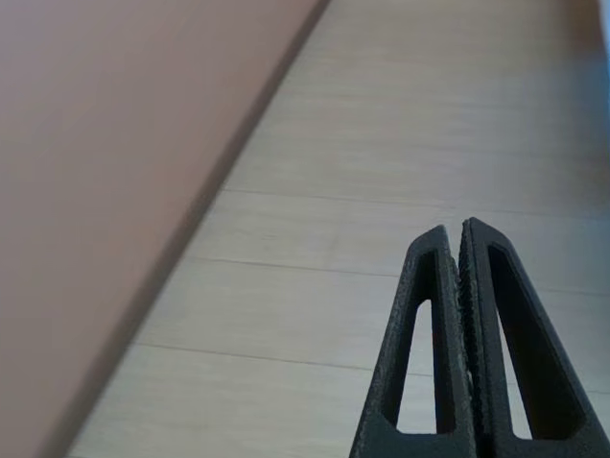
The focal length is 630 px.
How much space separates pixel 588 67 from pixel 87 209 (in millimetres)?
1218

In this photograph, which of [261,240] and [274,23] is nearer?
[261,240]

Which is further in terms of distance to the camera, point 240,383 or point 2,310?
point 240,383

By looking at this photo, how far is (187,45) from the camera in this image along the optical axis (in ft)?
3.760

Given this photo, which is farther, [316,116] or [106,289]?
[316,116]

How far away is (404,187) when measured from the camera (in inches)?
48.09

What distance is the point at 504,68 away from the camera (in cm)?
153.4

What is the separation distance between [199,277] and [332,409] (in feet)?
1.190

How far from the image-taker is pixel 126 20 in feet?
3.190

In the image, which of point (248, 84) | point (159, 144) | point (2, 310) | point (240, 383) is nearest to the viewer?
point (2, 310)

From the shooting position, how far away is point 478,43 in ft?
5.431

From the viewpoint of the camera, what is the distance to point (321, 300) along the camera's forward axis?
3.368 feet

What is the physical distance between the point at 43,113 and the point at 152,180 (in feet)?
0.860

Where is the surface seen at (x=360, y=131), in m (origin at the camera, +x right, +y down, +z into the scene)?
(0.126, -0.214, 1.394)

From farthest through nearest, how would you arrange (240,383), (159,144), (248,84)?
1. (248,84)
2. (159,144)
3. (240,383)

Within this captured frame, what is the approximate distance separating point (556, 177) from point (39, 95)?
895mm

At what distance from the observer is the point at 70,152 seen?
2.851ft

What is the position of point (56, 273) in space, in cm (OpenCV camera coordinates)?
(-31.5, 5.9, 85.5)

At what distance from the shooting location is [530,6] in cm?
179.8

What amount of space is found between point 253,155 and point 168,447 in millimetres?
681

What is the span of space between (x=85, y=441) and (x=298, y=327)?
33.5 centimetres

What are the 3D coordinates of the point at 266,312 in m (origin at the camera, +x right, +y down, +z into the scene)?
(-0.059, 0.137, 1.022)

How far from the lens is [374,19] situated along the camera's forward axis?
6.013 ft
